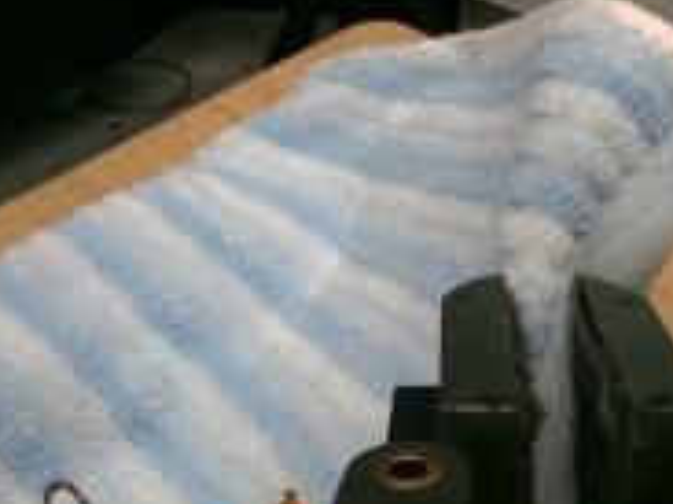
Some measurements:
At which pixel can you see the towel, and how far away, in centimetres? Answer 'unknown' if you can't see it. -> (244, 277), 17.0 cm
How far away does point (538, 189) sit from the point where this was shot? Answer in centimetres. -> 12.2 cm
How far are point (273, 167) and point (373, 185) from each other? Answer in centimetres. -> 2.6 cm
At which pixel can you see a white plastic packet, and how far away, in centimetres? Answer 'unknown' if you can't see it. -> unknown
